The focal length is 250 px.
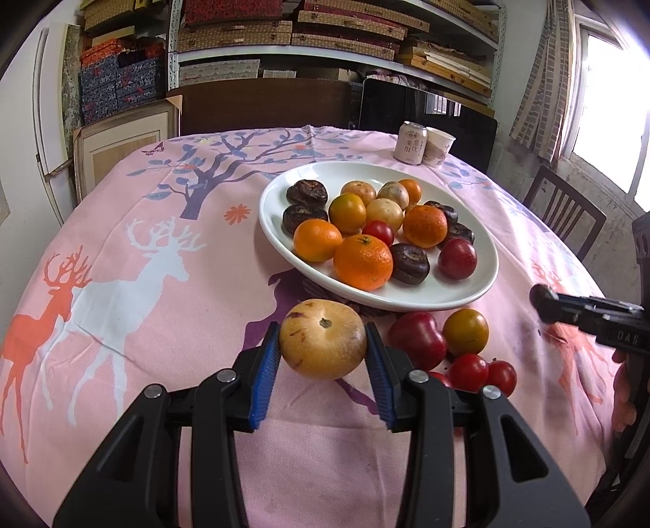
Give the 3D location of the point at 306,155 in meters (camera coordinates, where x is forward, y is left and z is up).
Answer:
(0.443, 0.029, 0.214)

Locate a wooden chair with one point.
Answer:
(569, 215)

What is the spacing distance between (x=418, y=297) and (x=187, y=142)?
1.855 ft

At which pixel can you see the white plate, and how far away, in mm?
(406, 303), 154 mm

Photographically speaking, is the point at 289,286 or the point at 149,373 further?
the point at 289,286

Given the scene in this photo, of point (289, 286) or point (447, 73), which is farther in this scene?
point (447, 73)

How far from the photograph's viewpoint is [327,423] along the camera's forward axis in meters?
0.126

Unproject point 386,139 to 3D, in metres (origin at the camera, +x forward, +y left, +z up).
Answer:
(0.614, -0.179, 0.357)

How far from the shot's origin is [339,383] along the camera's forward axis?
147 millimetres

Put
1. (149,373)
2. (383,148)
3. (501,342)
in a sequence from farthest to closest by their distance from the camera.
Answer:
1. (383,148)
2. (501,342)
3. (149,373)

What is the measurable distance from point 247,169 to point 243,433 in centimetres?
34.9

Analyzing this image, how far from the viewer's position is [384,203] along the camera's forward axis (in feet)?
0.798

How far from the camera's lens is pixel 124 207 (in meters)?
0.253

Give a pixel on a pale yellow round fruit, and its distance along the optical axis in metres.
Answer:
(323, 341), 0.102 metres

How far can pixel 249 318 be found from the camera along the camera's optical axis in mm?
175

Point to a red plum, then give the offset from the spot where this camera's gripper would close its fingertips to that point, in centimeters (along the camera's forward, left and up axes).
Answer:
(419, 339), offset (0.9, -5.9, -0.9)

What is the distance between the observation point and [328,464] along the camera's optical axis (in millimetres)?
106

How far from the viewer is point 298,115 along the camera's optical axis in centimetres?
104.2

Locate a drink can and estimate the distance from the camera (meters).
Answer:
[411, 143], 0.461 meters

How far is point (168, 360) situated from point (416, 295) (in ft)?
0.643

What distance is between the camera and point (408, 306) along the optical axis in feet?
0.504

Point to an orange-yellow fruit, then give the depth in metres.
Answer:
[465, 331], 0.149 metres

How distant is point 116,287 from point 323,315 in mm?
189
